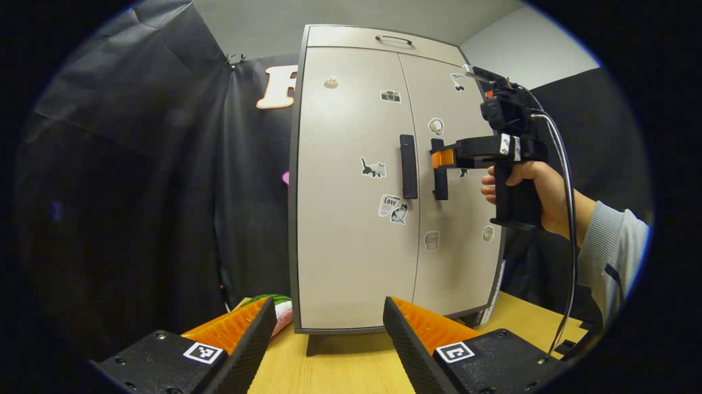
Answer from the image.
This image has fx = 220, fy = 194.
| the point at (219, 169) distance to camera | 79.1 centimeters. |
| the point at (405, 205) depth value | 43.2 centimeters. |
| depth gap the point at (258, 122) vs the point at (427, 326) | 74.0 centimeters. |
